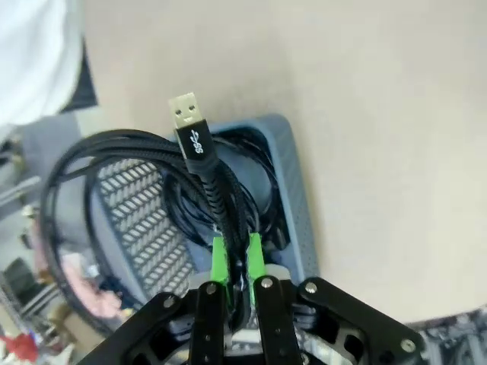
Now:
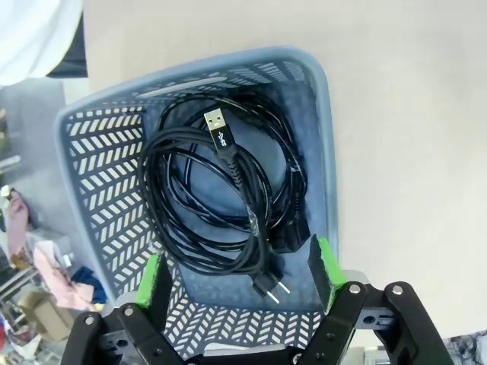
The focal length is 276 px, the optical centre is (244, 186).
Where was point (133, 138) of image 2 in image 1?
[149, 169]
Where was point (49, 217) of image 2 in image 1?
[73, 231]
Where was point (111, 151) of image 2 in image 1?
[133, 183]
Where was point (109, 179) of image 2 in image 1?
[134, 205]
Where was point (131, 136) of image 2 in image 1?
[147, 168]
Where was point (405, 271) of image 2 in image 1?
[382, 261]
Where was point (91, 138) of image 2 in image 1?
[116, 177]
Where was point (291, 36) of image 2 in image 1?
[263, 78]
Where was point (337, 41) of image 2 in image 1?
[301, 79]
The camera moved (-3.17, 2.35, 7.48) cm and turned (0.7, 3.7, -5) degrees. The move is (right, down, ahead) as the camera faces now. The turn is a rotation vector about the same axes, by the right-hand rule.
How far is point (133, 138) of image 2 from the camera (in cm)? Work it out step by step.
Same point in image 1: (149, 169)
Lens distortion: too large to triangulate
Depth by eye ~ 30.0 cm
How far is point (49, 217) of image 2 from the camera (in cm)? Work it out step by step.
Same point in image 1: (73, 231)
Lens distortion: too large to triangulate
Depth by eye ~ 191.3 cm
